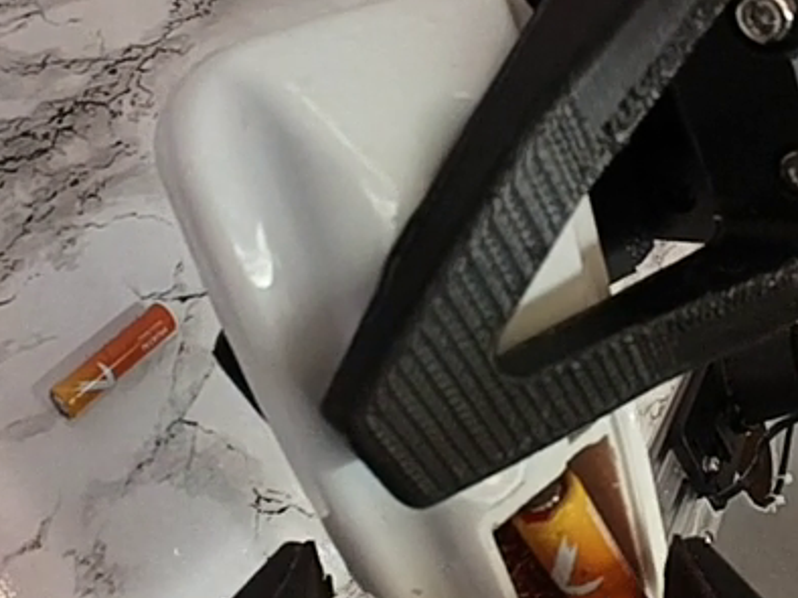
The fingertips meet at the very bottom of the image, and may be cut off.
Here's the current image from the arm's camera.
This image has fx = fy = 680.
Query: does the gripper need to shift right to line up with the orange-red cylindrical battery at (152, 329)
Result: nope
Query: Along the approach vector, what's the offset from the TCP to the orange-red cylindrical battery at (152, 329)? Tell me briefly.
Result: 8.5 cm along the approach axis.
